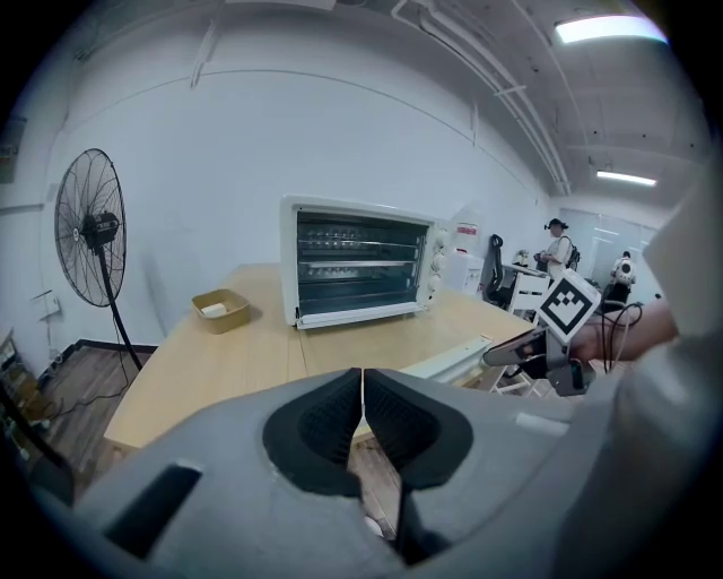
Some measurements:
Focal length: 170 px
**Please estimate how far pixel column 357, row 197 lies from pixel column 229, row 270. Report lengths in metres.**
1.011 metres

**Between pixel column 267, row 323 and pixel column 229, row 270, what's closest to the camera?**
pixel column 267, row 323

**Depth check: is pixel column 409, row 247 in front of pixel column 357, row 197 from the camera's point of view? (yes/no)**
yes

**Straight-line distance, pixel column 503, row 323 to pixel column 424, row 294 (metres)?**
0.289 metres

